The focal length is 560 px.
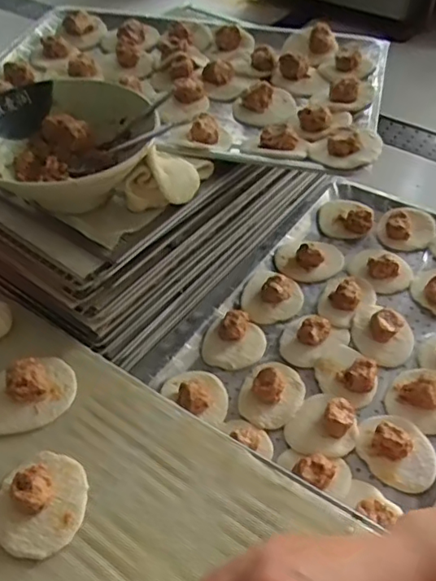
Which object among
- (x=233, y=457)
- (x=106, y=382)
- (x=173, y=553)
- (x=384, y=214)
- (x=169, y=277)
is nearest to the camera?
(x=173, y=553)

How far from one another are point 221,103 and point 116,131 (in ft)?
0.599

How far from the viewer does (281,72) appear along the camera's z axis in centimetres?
83.0

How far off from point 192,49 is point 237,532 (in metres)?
0.676

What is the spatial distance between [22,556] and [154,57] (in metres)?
0.728

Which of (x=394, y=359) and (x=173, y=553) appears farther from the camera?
(x=394, y=359)

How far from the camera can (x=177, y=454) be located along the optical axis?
1.801 feet

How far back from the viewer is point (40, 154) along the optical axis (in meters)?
0.670

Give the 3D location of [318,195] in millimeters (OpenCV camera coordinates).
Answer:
(170, -159, 958)

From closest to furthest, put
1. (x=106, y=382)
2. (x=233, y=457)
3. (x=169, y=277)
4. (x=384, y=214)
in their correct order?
(x=233, y=457) < (x=106, y=382) < (x=169, y=277) < (x=384, y=214)

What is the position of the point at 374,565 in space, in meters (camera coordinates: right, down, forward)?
(0.077, 0.135, 0.262)

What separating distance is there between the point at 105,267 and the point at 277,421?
11.02 inches

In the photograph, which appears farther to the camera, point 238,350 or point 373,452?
point 238,350

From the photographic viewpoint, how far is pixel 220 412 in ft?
2.277

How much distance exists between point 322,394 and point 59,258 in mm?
356

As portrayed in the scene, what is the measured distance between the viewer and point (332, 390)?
2.343 ft

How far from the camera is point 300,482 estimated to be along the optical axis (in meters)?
0.523

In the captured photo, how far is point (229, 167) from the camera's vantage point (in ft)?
2.375

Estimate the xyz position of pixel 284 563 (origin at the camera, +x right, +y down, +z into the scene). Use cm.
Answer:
(3.2, 13.0, 25.5)

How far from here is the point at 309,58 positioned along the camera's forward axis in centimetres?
84.0

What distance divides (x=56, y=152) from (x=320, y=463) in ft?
1.536

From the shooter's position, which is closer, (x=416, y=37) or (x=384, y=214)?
(x=384, y=214)

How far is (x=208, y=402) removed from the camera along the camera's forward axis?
2.266 feet
